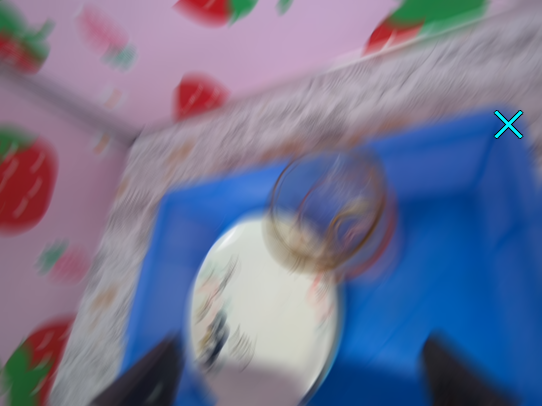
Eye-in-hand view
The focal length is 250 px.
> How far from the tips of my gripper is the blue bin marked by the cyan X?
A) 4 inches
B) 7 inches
B
